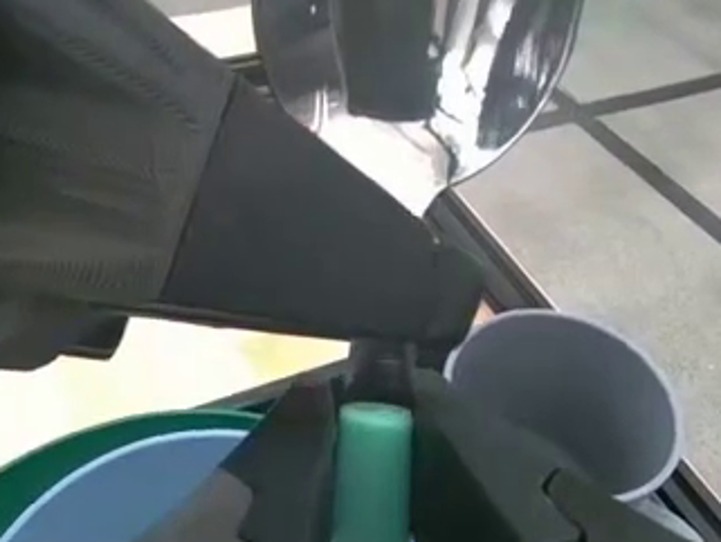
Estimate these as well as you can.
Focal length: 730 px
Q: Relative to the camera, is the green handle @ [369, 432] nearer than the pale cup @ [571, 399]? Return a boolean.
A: True
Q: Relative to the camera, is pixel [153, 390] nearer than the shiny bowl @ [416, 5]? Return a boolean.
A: False
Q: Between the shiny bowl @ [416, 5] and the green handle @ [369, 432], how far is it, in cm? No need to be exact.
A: They're about 6 cm apart.
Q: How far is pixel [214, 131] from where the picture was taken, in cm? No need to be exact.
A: 9 cm, roughly.
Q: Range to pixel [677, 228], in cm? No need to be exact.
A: Pixel [677, 228] sits about 183 cm away.
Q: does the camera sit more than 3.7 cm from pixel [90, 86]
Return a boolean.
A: True
